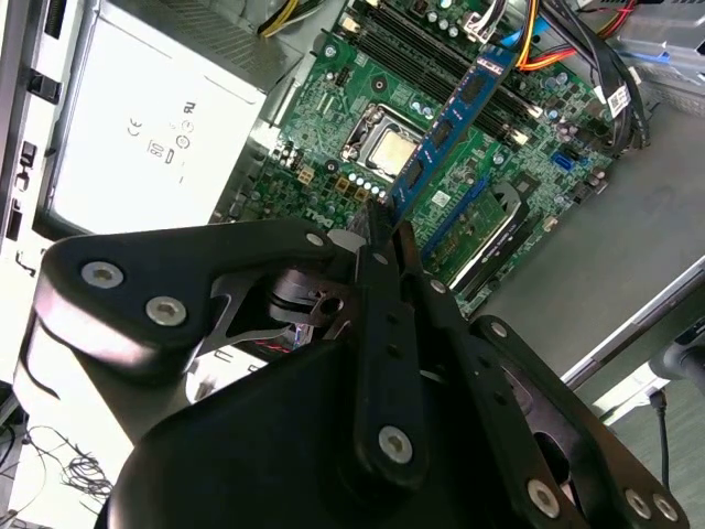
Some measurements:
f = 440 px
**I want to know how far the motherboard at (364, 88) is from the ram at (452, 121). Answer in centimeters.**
About 20.0 centimeters apart.

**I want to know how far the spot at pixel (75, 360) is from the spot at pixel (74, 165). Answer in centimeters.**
About 18.6 centimeters apart.

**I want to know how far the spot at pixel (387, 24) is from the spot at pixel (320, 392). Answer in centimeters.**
About 29.3 centimeters apart.

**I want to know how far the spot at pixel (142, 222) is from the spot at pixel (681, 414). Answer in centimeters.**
About 208.0 centimeters apart.

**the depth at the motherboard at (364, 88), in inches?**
12.9 inches.

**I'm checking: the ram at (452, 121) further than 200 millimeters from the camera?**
no

